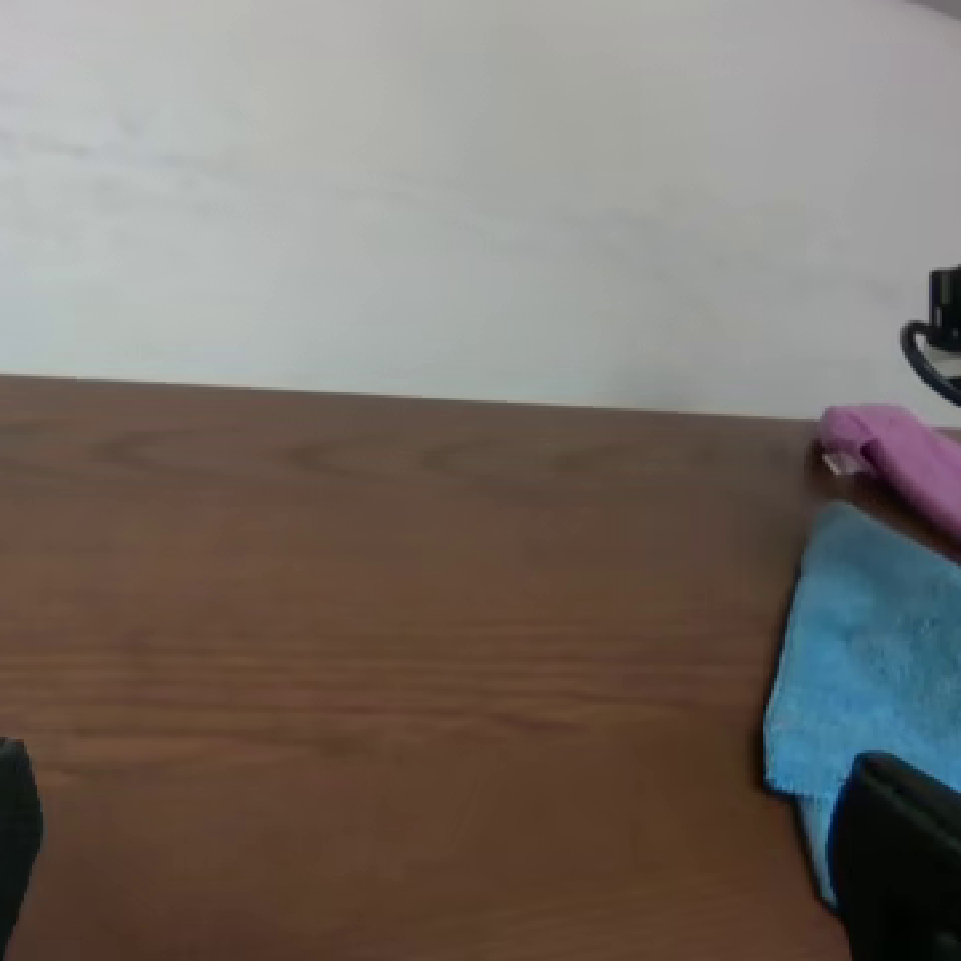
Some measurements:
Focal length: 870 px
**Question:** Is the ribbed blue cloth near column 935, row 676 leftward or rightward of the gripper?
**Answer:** Right!

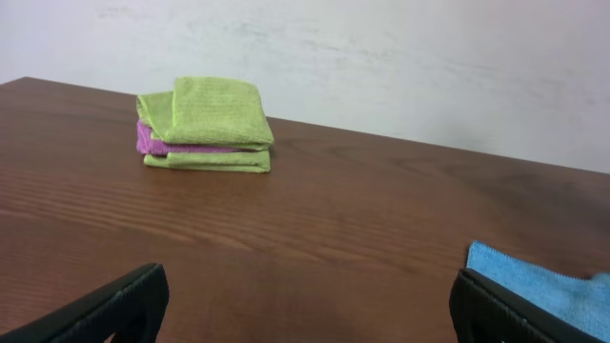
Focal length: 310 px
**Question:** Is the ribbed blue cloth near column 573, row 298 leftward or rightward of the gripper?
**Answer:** Right!

